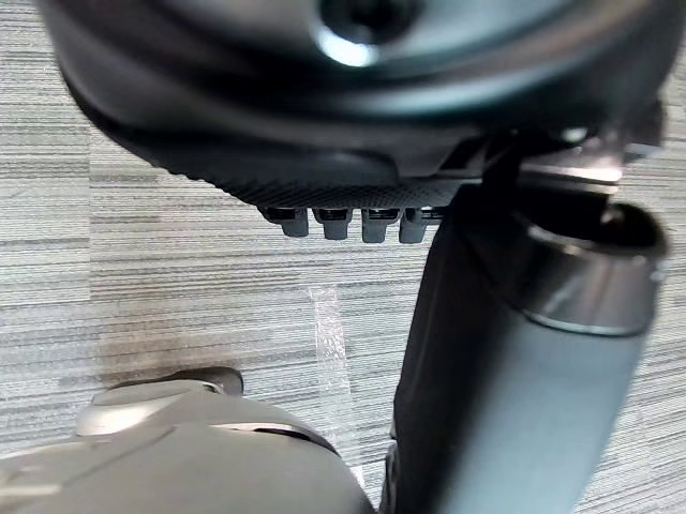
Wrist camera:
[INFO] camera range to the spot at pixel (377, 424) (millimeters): 543
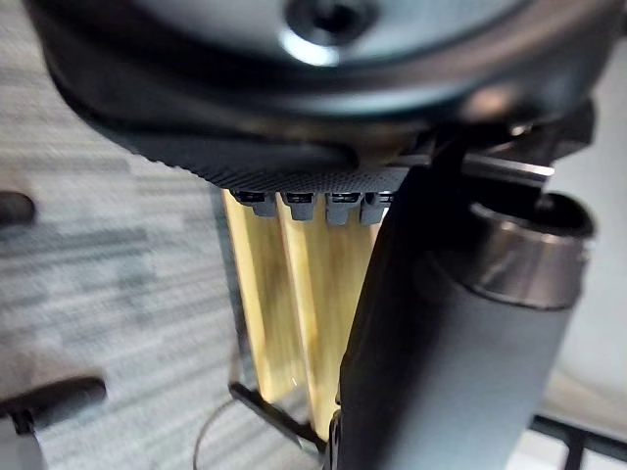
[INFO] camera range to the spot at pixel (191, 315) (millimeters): 653
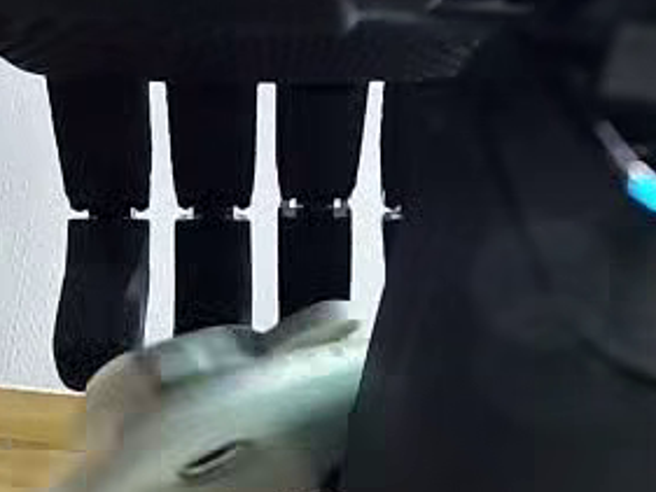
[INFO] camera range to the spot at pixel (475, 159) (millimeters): 56
